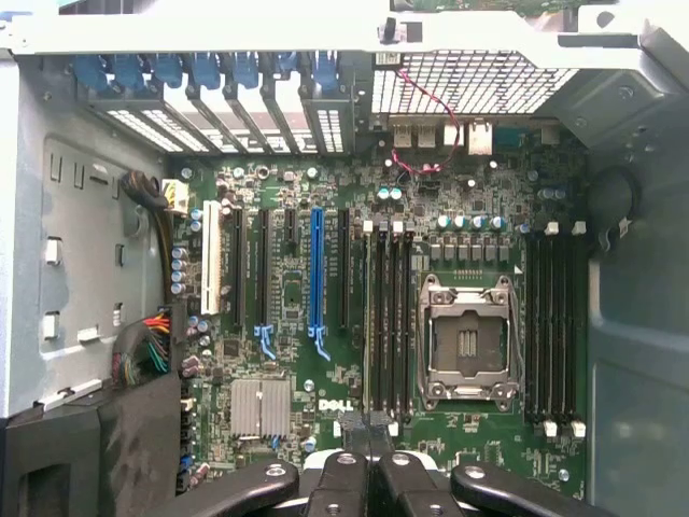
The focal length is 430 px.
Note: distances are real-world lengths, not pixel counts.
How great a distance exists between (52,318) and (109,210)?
3.14 inches

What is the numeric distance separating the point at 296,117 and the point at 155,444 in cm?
22.7

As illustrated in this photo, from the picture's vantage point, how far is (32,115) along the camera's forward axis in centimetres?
20.3

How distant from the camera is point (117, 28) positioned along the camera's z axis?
188mm

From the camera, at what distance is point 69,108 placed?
22.8 centimetres

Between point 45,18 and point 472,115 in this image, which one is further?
point 472,115

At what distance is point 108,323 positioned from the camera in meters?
0.267

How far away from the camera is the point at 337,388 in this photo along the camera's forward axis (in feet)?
1.087

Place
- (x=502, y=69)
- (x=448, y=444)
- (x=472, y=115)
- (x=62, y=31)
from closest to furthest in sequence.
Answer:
(x=62, y=31) < (x=502, y=69) < (x=472, y=115) < (x=448, y=444)

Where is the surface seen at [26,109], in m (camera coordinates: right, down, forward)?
(-0.151, -0.073, 0.200)

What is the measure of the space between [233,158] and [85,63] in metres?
0.133

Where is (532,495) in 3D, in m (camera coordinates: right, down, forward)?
(0.036, 0.044, 0.080)

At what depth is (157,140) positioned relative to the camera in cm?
29.9

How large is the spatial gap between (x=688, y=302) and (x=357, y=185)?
223 millimetres

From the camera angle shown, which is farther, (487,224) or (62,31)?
(487,224)

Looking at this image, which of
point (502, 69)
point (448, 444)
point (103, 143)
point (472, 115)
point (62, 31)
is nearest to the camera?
point (62, 31)

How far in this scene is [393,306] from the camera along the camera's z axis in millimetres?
330

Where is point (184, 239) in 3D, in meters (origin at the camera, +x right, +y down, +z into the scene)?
(-0.127, -0.019, 0.338)

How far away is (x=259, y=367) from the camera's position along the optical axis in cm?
33.4

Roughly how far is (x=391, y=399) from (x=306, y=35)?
25.5cm

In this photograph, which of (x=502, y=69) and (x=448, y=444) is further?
(x=448, y=444)

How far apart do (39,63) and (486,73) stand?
0.762ft

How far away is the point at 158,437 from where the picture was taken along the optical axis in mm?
278
